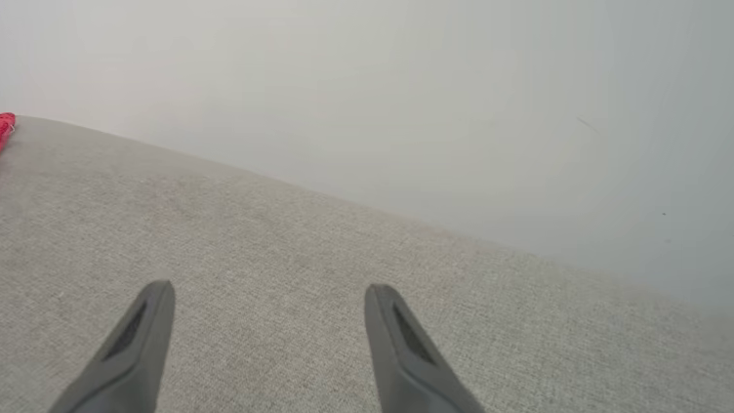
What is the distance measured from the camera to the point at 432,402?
0.079 meters

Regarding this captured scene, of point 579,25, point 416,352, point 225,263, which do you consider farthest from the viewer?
point 579,25

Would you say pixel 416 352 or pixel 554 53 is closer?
pixel 416 352

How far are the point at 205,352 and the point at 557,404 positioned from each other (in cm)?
14.5

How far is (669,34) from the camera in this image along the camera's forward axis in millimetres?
395

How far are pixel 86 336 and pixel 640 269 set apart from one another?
467 mm

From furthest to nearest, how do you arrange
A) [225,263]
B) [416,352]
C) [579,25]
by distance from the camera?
1. [579,25]
2. [225,263]
3. [416,352]

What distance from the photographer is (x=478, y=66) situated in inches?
17.79

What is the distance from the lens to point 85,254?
250 mm

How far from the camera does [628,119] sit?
0.433m

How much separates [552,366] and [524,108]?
282mm

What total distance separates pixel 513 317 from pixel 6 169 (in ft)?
1.218

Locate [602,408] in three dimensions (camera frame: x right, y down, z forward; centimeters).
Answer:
(9.2, 8.1, 21.2)

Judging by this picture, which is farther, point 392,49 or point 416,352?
point 392,49

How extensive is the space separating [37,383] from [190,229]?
0.414 ft

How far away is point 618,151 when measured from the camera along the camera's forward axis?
447 mm

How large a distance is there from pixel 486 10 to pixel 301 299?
0.308 m

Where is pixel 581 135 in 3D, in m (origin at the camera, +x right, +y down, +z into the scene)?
(0.176, -0.060, 0.451)

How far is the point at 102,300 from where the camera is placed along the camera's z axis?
0.221 meters

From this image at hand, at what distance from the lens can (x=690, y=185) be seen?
0.440 m

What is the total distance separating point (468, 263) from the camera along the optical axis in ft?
0.954

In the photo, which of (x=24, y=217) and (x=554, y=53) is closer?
(x=24, y=217)

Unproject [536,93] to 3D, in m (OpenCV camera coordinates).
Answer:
(0.140, -0.096, 0.448)
